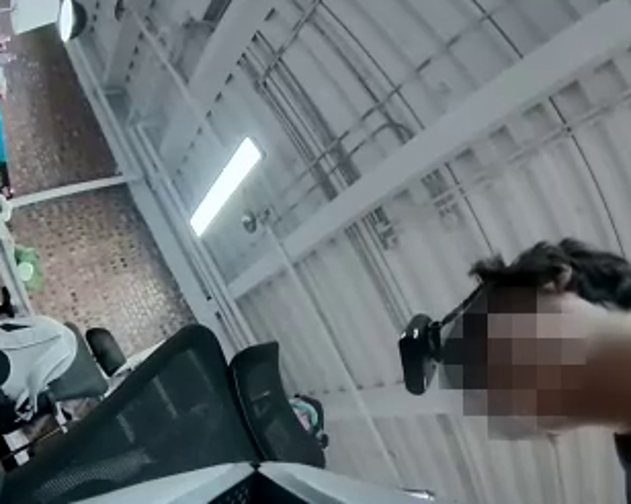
> Next: depth of the surface at x=353, y=154 minus depth of the surface at x=283, y=410.
The surface at x=353, y=154 is farther from the camera than the surface at x=283, y=410 by 5.5 feet.
> What's the range from the camera to the surface at x=345, y=468?
The camera is separated from the surface at x=345, y=468 by 10.0 feet.
> Can you tell if the surface at x=435, y=54 is closer to the camera than the surface at x=474, y=421?
yep
> camera to the surface at x=214, y=97 distance pls
The surface at x=214, y=97 appears at a camera distance of 9.4 feet.
> Is the surface at x=171, y=154 in excess of 20 feet from the lens?
nope
> Give an estimate of the distance between the surface at x=283, y=410 and the surface at x=474, y=421.
The distance from the surface at x=283, y=410 to the surface at x=474, y=421 is 7.5 feet.
> Could you tell me how far apart the surface at x=171, y=154 and the surface at x=345, y=468 really are?
Measured in 3D, the distance from the surface at x=171, y=154 to the surface at x=345, y=468 is 13.6 feet.
